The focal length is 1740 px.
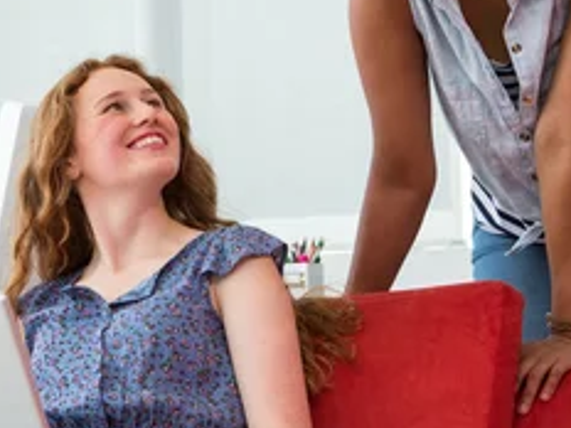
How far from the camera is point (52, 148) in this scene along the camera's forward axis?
7.35 ft

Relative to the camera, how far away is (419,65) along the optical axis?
2209 mm

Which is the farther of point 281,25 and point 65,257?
point 281,25

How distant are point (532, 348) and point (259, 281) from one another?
331mm

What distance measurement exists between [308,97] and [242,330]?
370 centimetres

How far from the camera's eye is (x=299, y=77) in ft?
18.7

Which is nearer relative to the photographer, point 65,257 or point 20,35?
point 65,257

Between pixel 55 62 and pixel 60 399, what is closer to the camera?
pixel 60 399

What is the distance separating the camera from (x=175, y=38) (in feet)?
19.5

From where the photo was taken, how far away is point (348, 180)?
5.62 m

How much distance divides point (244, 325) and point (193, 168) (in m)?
0.34

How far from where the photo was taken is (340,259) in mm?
5498

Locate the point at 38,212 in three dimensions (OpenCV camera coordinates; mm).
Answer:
(-324, -1, 2263)

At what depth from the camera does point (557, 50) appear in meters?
2.07

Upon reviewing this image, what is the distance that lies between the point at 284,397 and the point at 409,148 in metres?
0.42

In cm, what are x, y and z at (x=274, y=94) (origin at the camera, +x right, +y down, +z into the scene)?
(-4, -39, 574)

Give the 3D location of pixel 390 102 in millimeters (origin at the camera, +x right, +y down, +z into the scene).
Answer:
(132, -142, 2214)

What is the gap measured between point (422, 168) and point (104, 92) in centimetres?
42

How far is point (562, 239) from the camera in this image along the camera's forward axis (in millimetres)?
1994

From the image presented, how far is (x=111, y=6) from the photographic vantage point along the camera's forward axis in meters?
6.06

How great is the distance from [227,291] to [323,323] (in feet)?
0.47
